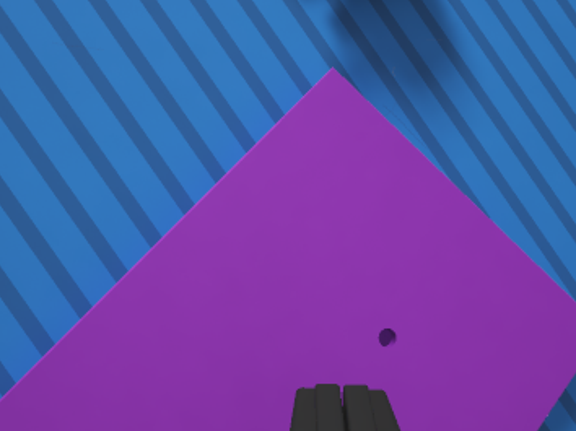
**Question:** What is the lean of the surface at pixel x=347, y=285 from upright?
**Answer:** 90 degrees

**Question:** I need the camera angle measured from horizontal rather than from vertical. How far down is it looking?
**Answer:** 74 degrees

